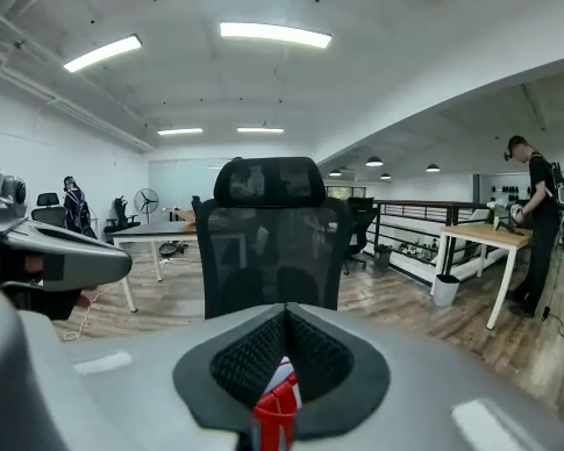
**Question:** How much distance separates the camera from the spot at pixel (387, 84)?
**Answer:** 2.016 m.

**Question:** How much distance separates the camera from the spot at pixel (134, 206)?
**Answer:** 4.374 m.

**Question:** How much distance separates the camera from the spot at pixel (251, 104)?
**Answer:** 4.198 m.

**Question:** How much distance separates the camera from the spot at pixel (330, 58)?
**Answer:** 2.425 m.

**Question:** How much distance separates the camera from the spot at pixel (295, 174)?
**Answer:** 0.543 m.

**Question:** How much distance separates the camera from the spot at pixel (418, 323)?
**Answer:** 1.150 m.

